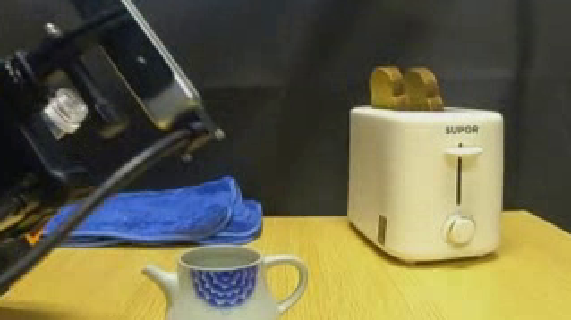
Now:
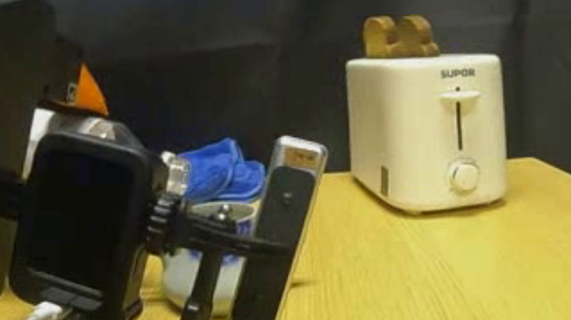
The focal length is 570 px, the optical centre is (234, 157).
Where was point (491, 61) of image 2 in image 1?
[494, 119]
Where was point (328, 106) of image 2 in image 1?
[327, 148]
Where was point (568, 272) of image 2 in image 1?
out of view
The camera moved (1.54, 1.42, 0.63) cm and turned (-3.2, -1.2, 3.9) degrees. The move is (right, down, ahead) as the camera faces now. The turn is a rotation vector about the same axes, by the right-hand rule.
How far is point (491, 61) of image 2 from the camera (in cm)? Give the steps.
Match in image 1: (494, 119)
Lens distortion: too large to triangulate
Depth ≈ 49.0 cm
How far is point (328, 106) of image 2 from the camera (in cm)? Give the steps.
Match in image 1: (327, 148)
Lens distortion: too large to triangulate
Depth ≈ 74.1 cm
